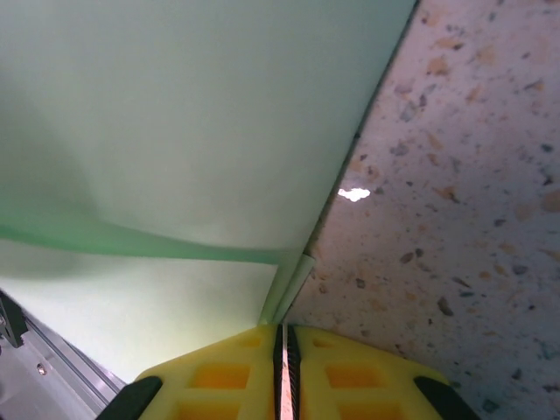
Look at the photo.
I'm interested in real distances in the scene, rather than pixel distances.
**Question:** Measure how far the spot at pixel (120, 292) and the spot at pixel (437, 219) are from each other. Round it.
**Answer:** Best guess: 9 cm.

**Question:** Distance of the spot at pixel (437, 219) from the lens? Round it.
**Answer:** Its depth is about 6 cm.

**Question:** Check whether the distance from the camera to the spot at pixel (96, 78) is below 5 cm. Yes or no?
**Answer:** No.

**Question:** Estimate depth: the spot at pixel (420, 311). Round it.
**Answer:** Depth: 7 cm.

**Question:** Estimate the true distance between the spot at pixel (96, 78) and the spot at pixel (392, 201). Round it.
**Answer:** ~7 cm

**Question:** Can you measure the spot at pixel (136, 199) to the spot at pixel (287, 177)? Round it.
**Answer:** It's about 4 cm.

